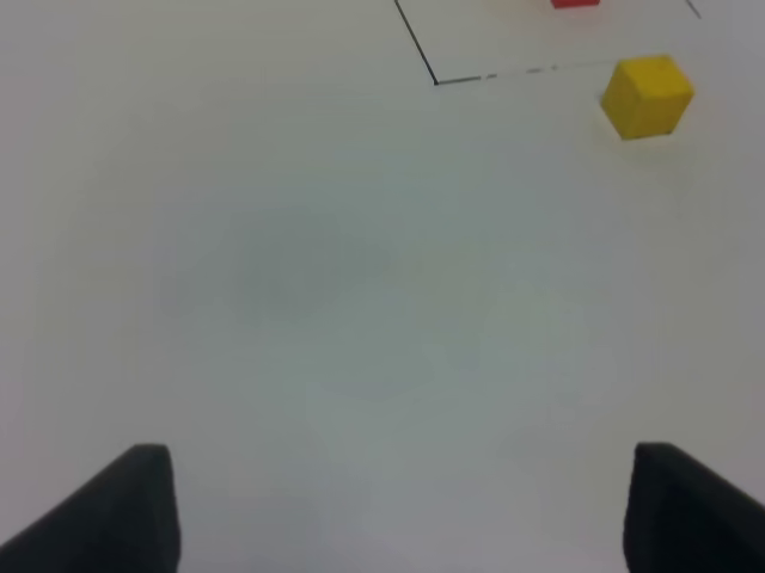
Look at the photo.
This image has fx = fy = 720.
lateral correction for the yellow cube near <649, 94>: right
sensor-to-yellow cube near <649, 94> distance (meters): 0.475
